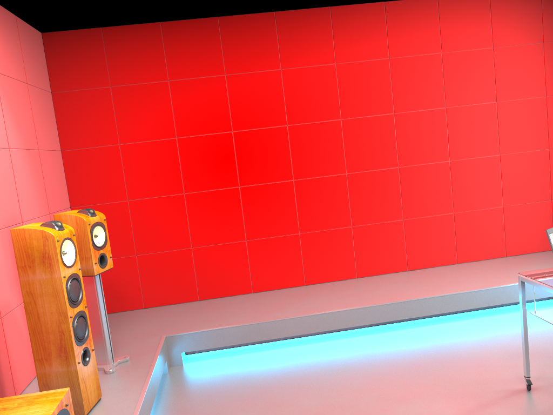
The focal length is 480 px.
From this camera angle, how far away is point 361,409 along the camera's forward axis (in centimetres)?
276

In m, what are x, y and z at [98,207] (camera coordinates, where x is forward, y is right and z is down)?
(4.25, -1.58, 0.00)

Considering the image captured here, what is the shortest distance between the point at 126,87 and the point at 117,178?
0.79 metres

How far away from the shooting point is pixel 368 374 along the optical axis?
10.4 ft

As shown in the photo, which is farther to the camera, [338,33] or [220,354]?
[338,33]

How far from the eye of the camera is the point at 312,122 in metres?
4.37

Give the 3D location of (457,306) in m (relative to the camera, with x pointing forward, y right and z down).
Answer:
(3.83, 1.45, 0.79)

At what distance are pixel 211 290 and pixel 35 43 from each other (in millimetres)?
2554

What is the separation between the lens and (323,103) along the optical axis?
4.36 metres

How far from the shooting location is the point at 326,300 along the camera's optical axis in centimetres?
400

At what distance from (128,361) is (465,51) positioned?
3902mm

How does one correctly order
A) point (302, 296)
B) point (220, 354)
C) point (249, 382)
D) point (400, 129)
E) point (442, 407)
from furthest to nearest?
point (400, 129) > point (302, 296) > point (220, 354) > point (249, 382) > point (442, 407)

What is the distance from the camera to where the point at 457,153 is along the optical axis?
4.53 meters

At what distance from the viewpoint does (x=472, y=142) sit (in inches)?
179

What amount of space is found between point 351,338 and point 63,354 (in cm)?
215

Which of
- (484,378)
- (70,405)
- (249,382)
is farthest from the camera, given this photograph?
(249,382)

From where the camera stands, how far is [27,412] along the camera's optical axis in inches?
75.5

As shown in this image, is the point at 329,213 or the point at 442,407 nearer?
the point at 442,407

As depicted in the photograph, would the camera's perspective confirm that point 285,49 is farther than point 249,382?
Yes

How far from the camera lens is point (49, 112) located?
400cm

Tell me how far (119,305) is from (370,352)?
229 cm

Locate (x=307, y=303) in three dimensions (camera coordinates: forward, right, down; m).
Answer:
(3.98, 0.25, 0.80)

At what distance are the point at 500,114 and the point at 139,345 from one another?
3790 mm
